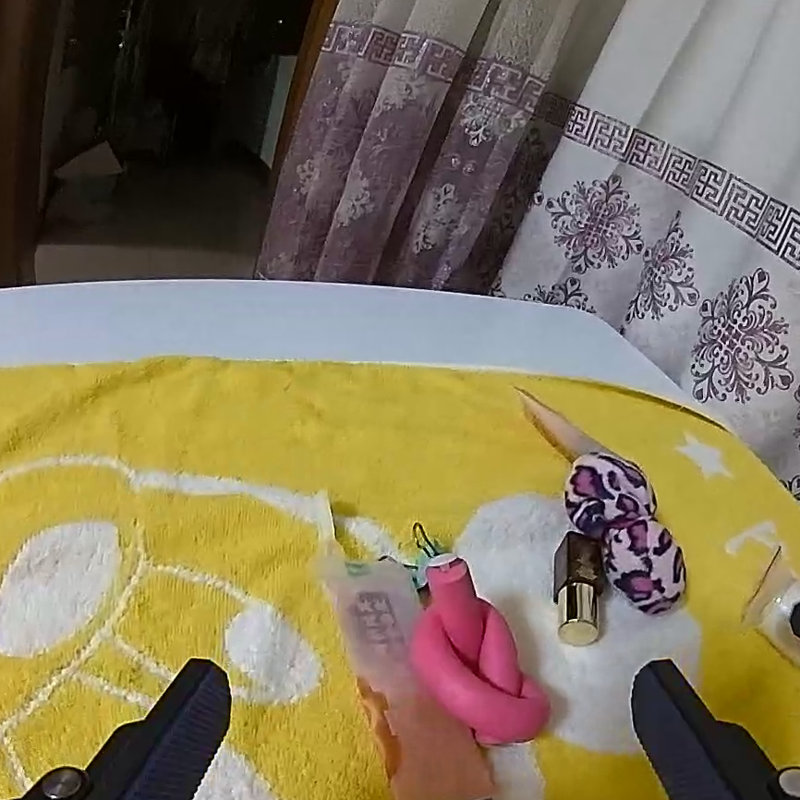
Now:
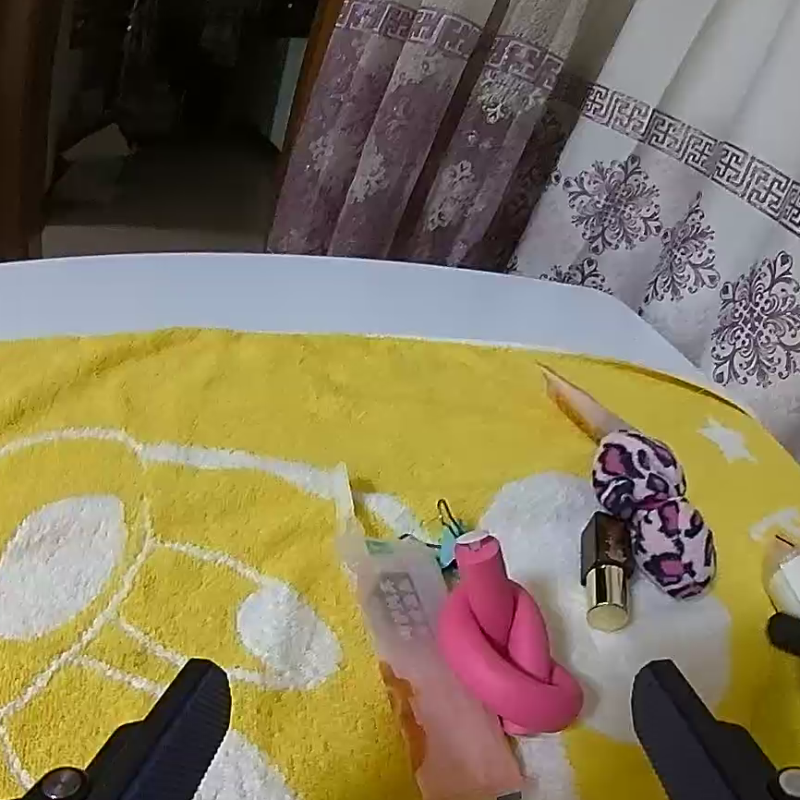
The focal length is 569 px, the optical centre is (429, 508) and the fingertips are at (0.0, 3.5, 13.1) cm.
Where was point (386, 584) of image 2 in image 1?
[364, 604]
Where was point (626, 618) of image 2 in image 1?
[596, 633]
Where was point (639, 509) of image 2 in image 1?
[610, 528]
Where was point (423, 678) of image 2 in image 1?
[398, 692]
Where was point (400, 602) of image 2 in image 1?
[377, 621]
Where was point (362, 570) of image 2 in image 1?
[341, 591]
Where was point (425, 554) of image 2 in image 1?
[402, 575]
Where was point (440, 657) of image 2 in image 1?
[414, 672]
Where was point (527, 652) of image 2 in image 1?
[497, 667]
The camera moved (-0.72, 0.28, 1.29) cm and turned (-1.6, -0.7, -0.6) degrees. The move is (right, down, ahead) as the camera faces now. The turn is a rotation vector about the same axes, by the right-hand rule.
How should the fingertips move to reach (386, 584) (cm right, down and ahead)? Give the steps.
In image 1: (364, 604)
Lens distortion: small
With the camera's turn undone = (364, 604) rotated by (1.6, 0.7, 0.6) degrees = (370, 587)
Parallax in x = 370 - 386 = -16 px
Pixels from centre = 370 - 429 = -59 px
Depth = (focal length × move right - pixels from centre × move ahead) / parallax = (569 × (-0.72) - (-59) × 1.29) / (-16) = (-409.68 - (-76.11)) / (-16) = -333.57 / (-16) = 20.8 cm
Right of the camera = (x - centre x) × depth / focal length = (386 - 429) × 20.8 / 569 = -1.6 cm
Down from the camera = (y - centre y) × depth / focal length = (584 - 508) × 20.8 / 569 = 2.8 cm
From the fingertips = (right, down, depth) - fingertips = (-1.6, 2.8, 20.8) - (0.0, 3.5, 13.1) = (-1.6, -0.7, 7.7) cm
Would closing now pinch that exact spot? no
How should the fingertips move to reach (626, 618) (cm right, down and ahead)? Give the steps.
In image 1: (596, 633)
Lens distortion: too large to triangulate
Depth by eye ≈ 23.2 cm
Right of the camera ≈ 8.5 cm
Down from the camera ≈ 4.8 cm
From the fingertips = (right, down, depth) - fingertips = (8.5, 4.8, 23.2) - (0.0, 3.5, 13.1) = (8.5, 1.3, 10.1) cm
Would closing now pinch that exact spot? no
